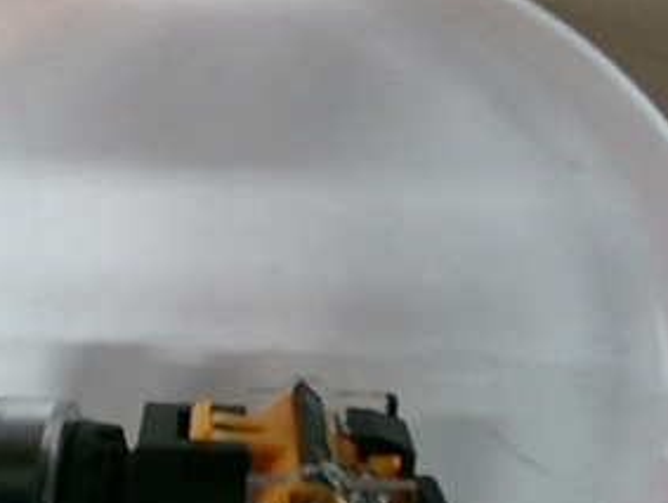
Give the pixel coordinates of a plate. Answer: (x=230, y=157)
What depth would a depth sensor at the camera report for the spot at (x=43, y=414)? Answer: about 5.3 inches
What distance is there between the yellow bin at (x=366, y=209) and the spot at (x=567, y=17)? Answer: I can't spot any yellow bin.
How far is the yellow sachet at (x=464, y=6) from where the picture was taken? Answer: I can't spot any yellow sachet.
